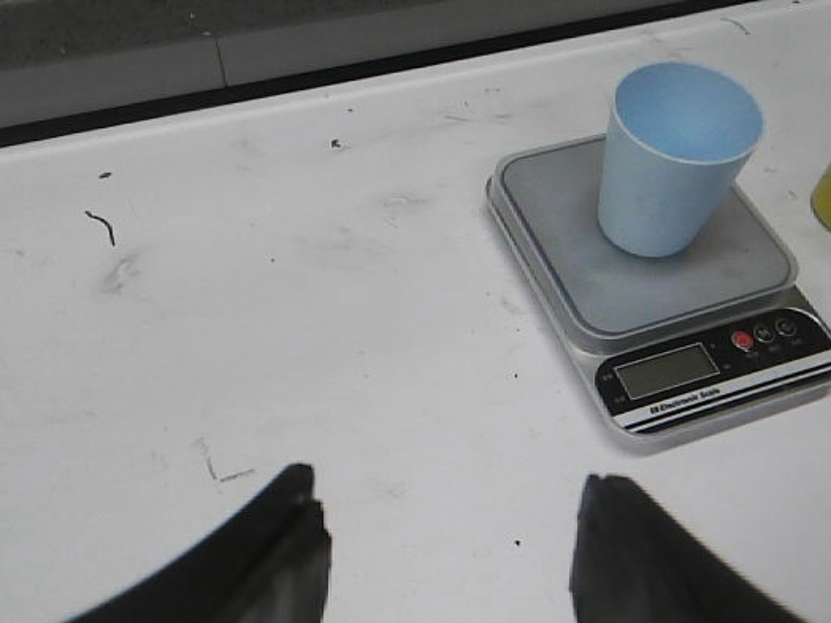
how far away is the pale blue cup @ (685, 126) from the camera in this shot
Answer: 0.424 m
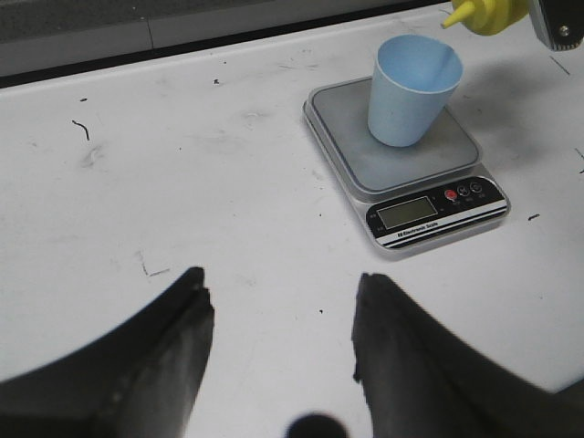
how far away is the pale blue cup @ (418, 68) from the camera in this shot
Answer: 0.422 m
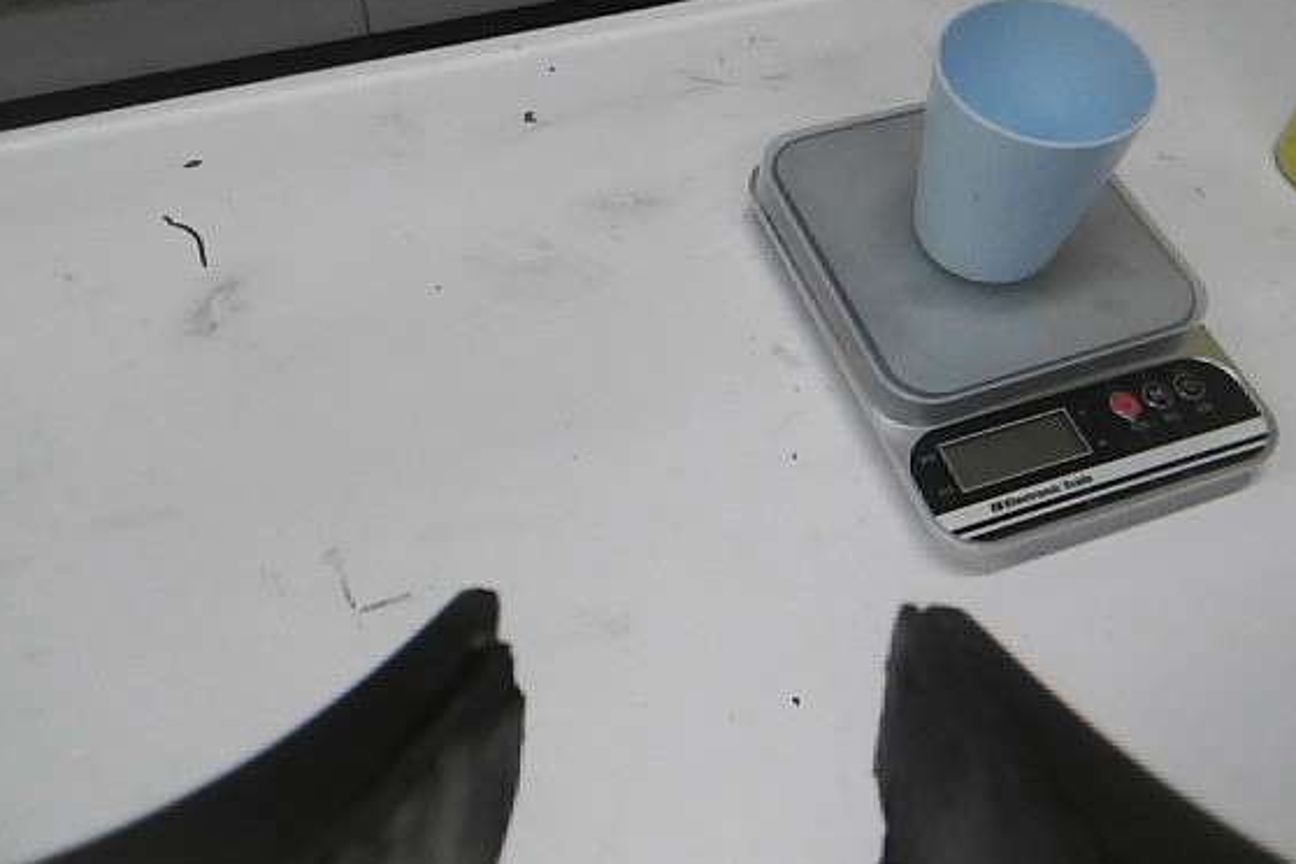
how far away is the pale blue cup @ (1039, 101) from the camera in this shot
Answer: 0.427 m
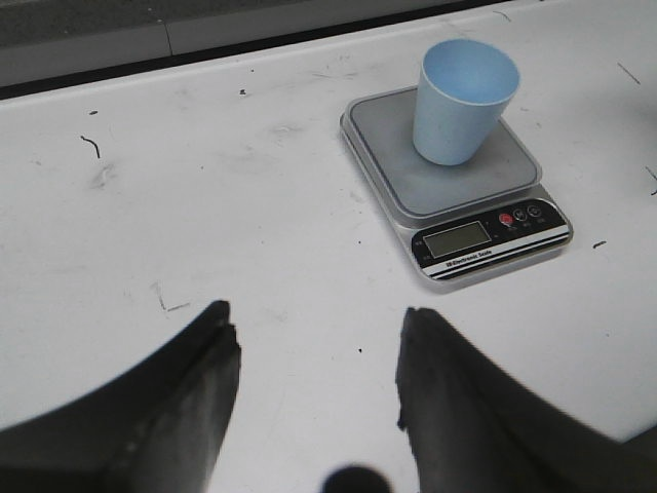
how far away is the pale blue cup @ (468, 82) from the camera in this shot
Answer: 0.425 m
